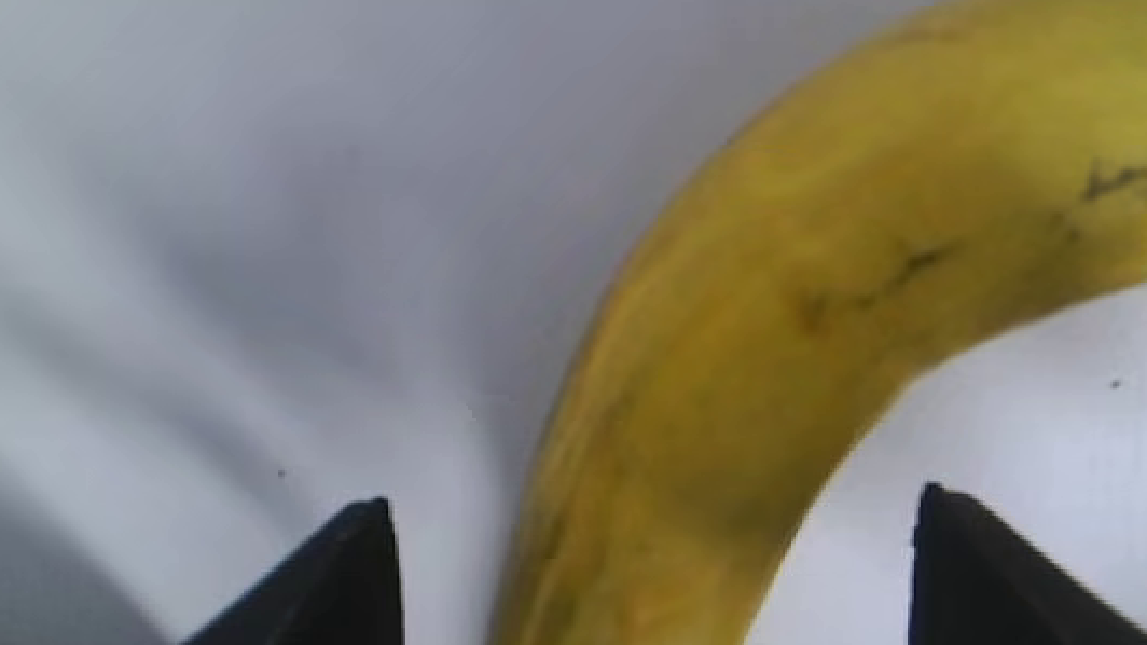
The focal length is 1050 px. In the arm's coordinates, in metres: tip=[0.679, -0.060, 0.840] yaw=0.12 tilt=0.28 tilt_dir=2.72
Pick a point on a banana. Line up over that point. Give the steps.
Banana: at (831, 346)
Going straight down, the gripper lands at: (653, 567)
Offset right in the picture ≈ 0.019 m
Offset up in the picture ≈ 0.028 m
Picture right, in the arm's axes = (cos(yaw), sin(yaw)) = (cos(0.12), sin(0.12)) = (0.993, 0.120)
Picture up, in the arm's axes = (-sin(yaw), cos(yaw)) = (-0.120, 0.993)
Move = offset right · picture right + offset up · picture up = 0.019 · (0.993, 0.120) + 0.028 · (-0.120, 0.993) = (0.016, 0.030) m
Goal = tip + move = (0.679, -0.060) + (0.016, 0.030) = (0.695, -0.030) m
Length of the move = √(0.016² + 0.030²) = 0.034 m
Already lined up (within 0.02 m)? 0.034 ≥ 0.02, so no
